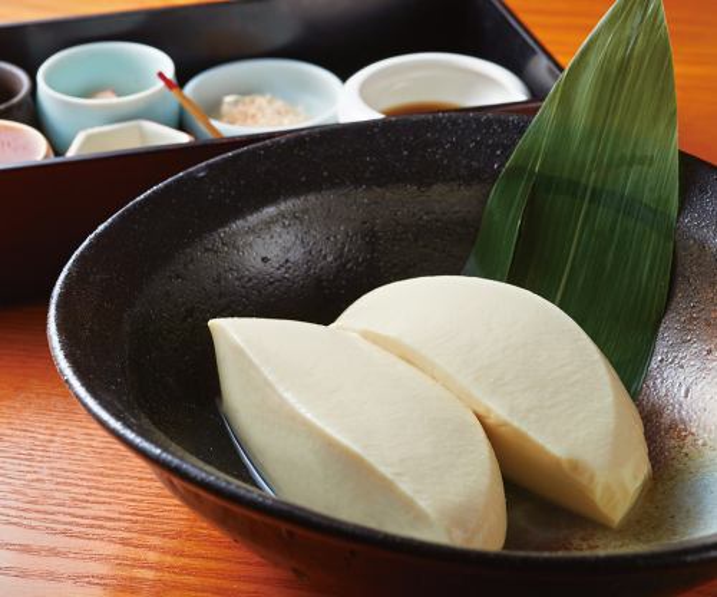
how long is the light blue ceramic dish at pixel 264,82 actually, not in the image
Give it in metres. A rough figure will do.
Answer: 0.06 meters
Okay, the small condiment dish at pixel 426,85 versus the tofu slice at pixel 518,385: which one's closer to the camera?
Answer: the tofu slice
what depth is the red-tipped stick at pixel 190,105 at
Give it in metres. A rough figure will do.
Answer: 0.58 meters
